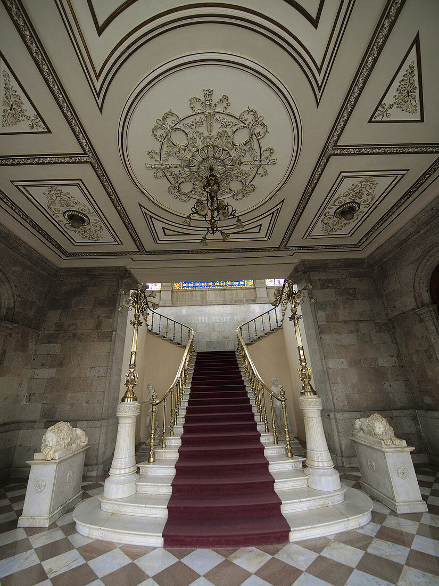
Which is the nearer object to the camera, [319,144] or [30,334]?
[319,144]

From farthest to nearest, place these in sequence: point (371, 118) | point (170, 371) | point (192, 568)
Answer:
point (170, 371)
point (371, 118)
point (192, 568)

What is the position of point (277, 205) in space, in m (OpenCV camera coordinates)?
(1.01, -1.52, 4.34)

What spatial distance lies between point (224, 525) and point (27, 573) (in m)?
1.67

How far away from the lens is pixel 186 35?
2.27m

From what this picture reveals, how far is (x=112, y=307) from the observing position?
5652mm

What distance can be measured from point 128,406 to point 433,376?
519 cm

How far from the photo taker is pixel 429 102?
9.32 ft

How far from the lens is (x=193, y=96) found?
274 cm

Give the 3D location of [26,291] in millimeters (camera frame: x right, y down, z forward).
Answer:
(-3904, -27, 5051)

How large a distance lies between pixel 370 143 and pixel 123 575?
5.24 metres

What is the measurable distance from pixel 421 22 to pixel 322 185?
1922mm

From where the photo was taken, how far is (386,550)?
213 cm

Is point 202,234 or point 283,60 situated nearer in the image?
point 283,60

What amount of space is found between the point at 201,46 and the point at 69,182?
2.59 m

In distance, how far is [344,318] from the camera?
5.51 metres

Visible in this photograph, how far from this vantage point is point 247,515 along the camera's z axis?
265 cm

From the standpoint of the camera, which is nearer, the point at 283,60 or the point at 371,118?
the point at 283,60

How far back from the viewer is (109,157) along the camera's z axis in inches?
132

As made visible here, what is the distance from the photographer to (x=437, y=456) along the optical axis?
4.35m

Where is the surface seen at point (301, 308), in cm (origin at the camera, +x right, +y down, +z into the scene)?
(202, 39, 615)

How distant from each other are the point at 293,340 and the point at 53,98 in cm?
685

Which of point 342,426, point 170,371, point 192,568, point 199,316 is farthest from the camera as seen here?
point 199,316
